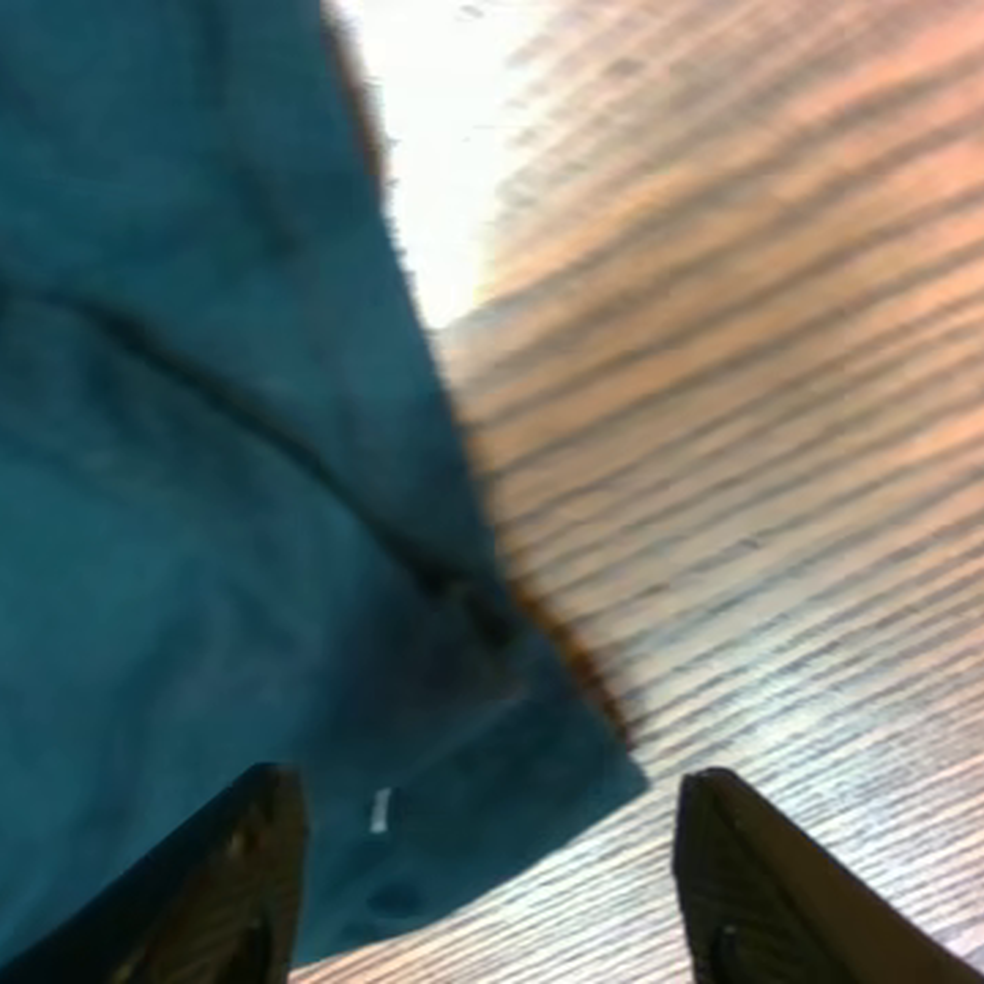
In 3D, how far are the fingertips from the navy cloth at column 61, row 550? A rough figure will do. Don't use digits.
Eleven centimetres

